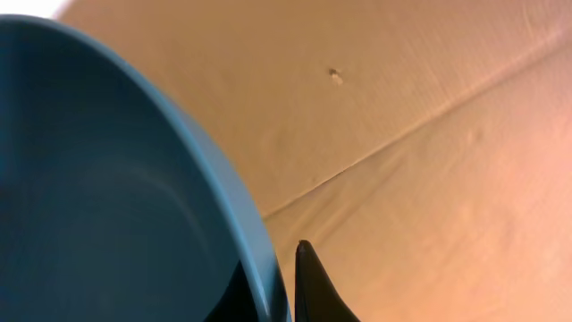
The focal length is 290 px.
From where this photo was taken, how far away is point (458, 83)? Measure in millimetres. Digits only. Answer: 339
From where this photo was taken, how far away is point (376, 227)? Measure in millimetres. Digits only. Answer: 400
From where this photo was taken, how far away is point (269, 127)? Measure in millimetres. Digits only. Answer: 394
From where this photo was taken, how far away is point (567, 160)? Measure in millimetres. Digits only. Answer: 343
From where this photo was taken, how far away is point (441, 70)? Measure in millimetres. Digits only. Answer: 338
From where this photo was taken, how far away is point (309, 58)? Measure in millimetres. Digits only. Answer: 362
